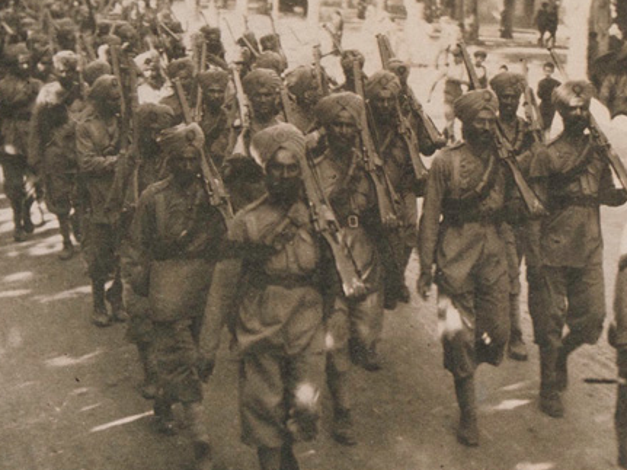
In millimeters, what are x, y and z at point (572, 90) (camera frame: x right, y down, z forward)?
(1667, -928, 7003)

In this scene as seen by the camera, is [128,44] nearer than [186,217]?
No

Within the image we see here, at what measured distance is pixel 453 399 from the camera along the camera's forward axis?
24.8 ft

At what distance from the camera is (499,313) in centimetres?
684

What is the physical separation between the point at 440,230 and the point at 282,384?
1627 mm

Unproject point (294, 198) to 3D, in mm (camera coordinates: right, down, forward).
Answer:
(-101, -194, 5852)

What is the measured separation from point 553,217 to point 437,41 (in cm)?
2542

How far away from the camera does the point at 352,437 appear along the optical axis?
6930 millimetres

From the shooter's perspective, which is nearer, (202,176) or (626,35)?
(202,176)

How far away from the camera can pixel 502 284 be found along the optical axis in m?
6.85

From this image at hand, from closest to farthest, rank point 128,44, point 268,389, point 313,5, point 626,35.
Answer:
point 268,389 < point 128,44 < point 626,35 < point 313,5

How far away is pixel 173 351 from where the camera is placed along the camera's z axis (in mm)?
6538

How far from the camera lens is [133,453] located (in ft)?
22.4

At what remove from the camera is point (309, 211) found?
5830mm

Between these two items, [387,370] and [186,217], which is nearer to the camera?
[186,217]

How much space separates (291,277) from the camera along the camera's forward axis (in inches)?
228

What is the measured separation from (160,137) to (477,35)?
33.3m

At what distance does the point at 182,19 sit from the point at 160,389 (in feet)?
118

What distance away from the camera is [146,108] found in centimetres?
749

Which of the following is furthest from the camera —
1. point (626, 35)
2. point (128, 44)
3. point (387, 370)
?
point (626, 35)

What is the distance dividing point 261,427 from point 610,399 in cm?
287

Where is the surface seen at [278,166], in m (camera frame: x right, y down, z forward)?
(-0.18, -0.36, 5.71)

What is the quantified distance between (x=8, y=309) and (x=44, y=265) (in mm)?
1355
